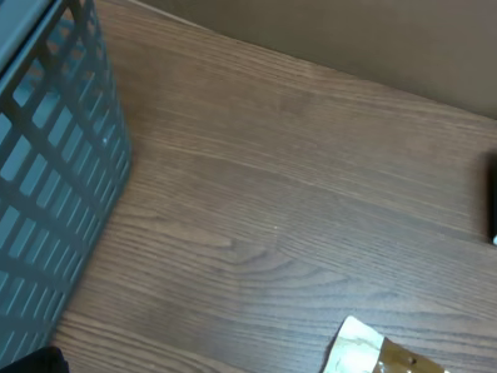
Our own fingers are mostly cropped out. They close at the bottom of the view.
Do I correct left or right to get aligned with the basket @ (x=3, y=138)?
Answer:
left
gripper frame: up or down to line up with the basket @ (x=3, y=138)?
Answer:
up
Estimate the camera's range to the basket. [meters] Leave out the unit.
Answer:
0.210
